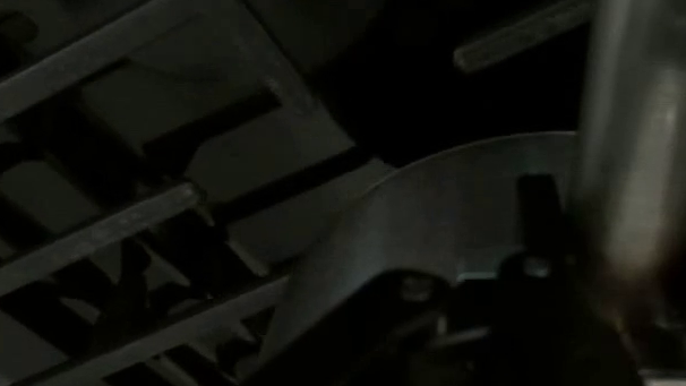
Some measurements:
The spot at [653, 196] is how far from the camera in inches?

It's 5.0 in away.

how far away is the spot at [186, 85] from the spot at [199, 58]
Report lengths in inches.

It's about 0.7 in.

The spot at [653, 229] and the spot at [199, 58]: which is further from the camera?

The spot at [199, 58].

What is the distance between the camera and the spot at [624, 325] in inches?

6.2 in or so.

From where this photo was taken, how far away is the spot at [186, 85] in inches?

Approximately 10.9 in.

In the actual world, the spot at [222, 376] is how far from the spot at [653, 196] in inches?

10.9 in

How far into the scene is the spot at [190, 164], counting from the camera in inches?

11.8 in or so.

